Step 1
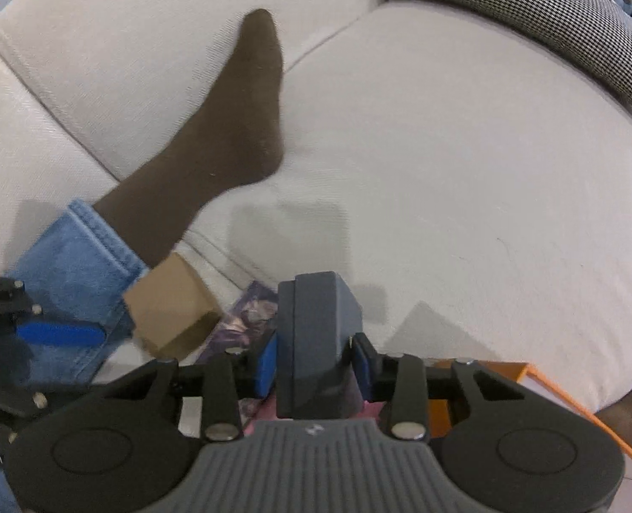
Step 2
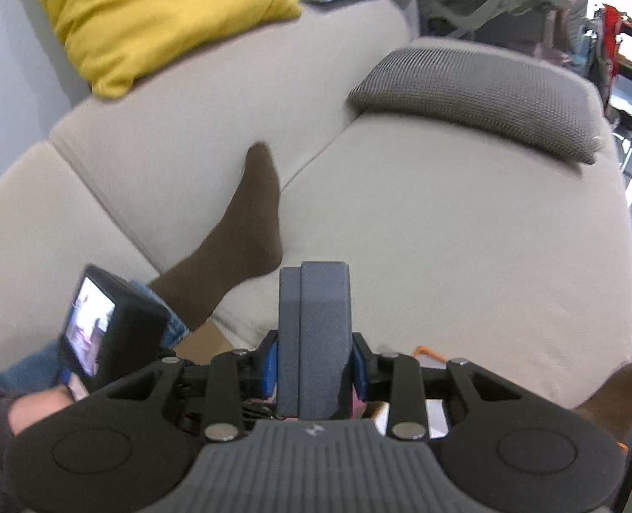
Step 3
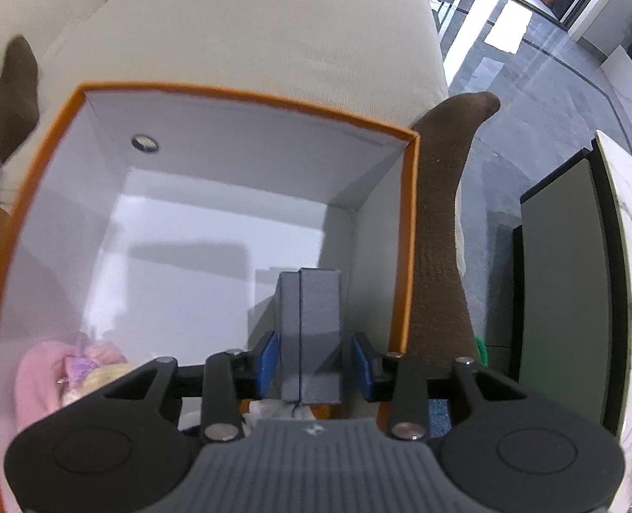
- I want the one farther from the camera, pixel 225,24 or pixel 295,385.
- pixel 225,24
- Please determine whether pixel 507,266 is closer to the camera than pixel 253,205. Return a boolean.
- false
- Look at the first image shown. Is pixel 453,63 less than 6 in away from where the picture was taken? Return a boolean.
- false
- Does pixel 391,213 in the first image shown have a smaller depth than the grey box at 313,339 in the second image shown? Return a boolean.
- false
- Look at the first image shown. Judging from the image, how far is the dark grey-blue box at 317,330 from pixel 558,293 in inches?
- 8.5 in
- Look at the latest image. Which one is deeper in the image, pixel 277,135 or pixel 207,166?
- pixel 207,166
